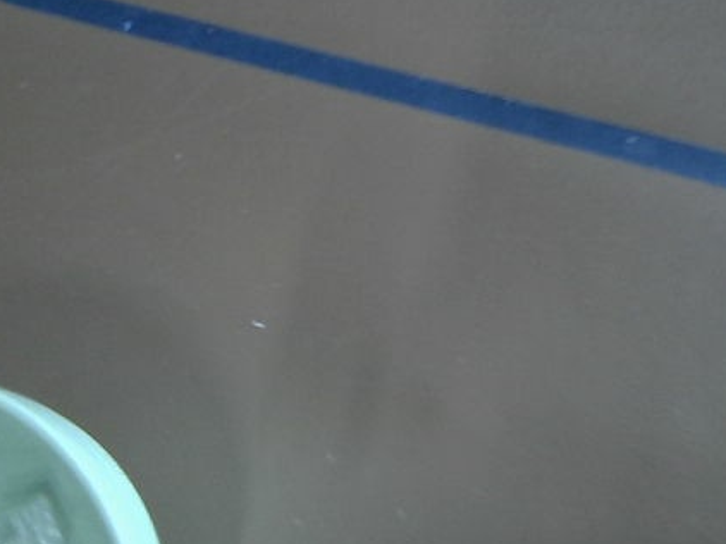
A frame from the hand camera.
Is the surface at [723, 152] in excess of 10 cm from the lens? Answer: Yes
What is the distance between the camera and the surface at [442, 539] in centimetres? Digits only. Answer: 22.9
i need the depth for the surface at [609, 420]
Answer in centimetres. Digits only. Answer: 22.5
Let me check the distance from the surface at [723, 152] to the surface at [274, 336]. Answer in centimetres. Digits only. Answer: 14.4
